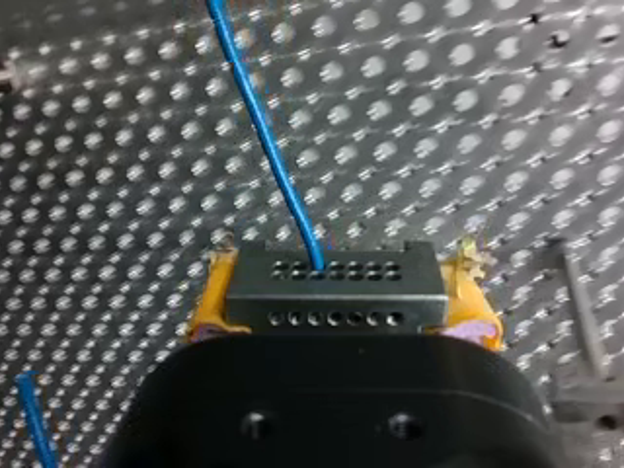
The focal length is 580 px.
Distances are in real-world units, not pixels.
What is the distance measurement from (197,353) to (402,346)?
29mm

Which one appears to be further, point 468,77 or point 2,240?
point 2,240

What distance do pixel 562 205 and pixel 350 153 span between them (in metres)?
0.104

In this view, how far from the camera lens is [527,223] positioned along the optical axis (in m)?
0.279

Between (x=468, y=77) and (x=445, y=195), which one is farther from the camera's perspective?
(x=445, y=195)

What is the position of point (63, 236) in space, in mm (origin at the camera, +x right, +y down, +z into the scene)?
(-151, 2, 362)

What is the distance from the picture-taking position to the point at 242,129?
30.2 centimetres

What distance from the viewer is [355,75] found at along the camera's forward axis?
0.901 ft

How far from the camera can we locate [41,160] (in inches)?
13.55

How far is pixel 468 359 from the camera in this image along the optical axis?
0.081 meters

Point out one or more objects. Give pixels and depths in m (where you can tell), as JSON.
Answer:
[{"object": "blue cable", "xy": [264, 127]}, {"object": "dark connector", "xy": [330, 287], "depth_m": 0.116}]

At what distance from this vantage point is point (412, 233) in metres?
0.298

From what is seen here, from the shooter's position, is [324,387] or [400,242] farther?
[400,242]

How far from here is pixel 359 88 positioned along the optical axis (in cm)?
27.7

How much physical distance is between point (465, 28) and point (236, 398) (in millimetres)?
223

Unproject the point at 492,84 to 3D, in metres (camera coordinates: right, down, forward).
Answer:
(0.081, -0.067, 0.259)

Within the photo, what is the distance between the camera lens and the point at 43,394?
0.424 metres

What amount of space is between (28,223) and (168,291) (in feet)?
0.316
